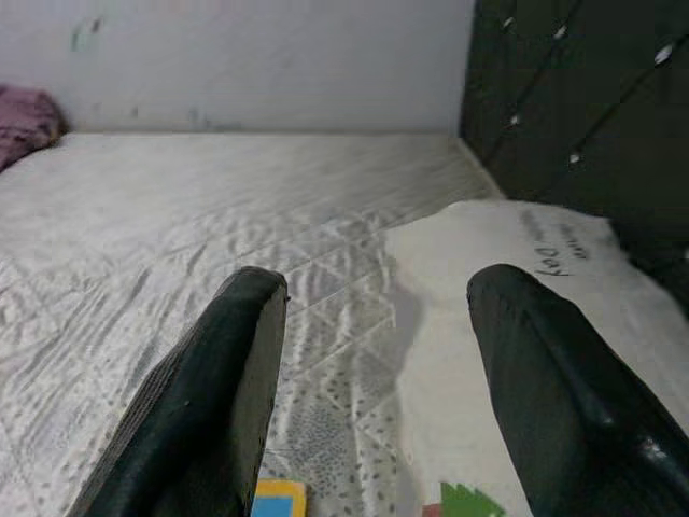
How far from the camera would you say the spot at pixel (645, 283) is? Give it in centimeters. Around 47 cm
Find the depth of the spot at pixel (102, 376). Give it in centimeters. Around 55 cm
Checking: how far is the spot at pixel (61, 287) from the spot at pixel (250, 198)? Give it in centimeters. Around 41 cm
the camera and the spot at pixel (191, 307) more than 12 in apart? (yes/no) Yes
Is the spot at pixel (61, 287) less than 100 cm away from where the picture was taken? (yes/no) Yes
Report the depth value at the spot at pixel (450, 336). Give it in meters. Around 0.43 m
